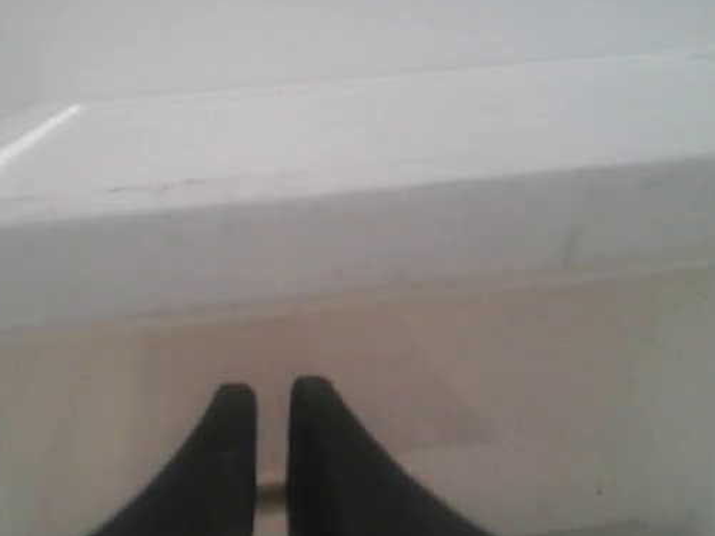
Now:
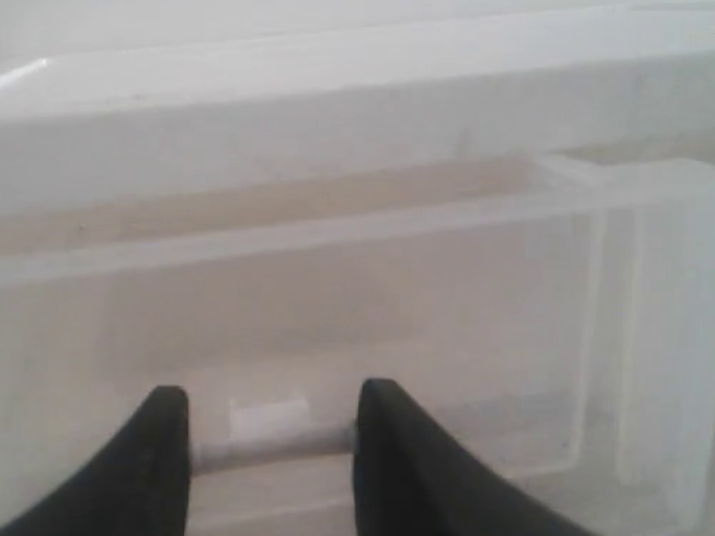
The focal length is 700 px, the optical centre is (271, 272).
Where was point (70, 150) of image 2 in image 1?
[106, 254]
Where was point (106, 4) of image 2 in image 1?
[136, 49]
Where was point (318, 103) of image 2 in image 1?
[396, 202]
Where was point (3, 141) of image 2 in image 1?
[29, 245]
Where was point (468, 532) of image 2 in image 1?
on the gripper
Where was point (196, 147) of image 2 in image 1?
[251, 252]
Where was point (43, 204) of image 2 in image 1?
[72, 313]
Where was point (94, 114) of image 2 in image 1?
[136, 216]
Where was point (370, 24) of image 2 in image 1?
[410, 72]
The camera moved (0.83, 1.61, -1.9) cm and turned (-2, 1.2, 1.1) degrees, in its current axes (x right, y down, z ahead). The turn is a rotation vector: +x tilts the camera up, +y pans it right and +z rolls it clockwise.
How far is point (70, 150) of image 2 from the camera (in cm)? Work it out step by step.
In image 1: (106, 254)
Lens distortion: small
Without the rotation = (106, 254) rotated by (2, -1.2, -1.1) degrees = (90, 233)
Disparity in y = 233 - 150 = 83 px
Pixels from centre = 233 - 272 = -39 px
Depth = (focal length * move down - pixels from centre * move ahead) / disparity = (700 * 1.61 - (-39) * (-1.9)) / 83 = (1127 - 74.1) / 83 = 1052.9 / 83 = 12.7 cm
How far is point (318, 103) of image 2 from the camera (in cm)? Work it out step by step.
In image 1: (396, 202)
Lens distortion: small
Without the rotation = (396, 202) rotated by (2, -1.2, -1.1) degrees = (380, 175)
Disparity in y = 175 - 103 = 72 px
Pixels from centre = 175 - 272 = -97 px
Depth = (focal length * move down - pixels from centre * move ahead) / disparity = (700 * 1.61 - (-97) * (-1.9)) / 72 = (1127 - 184.3) / 72 = 942.7 / 72 = 13.1 cm
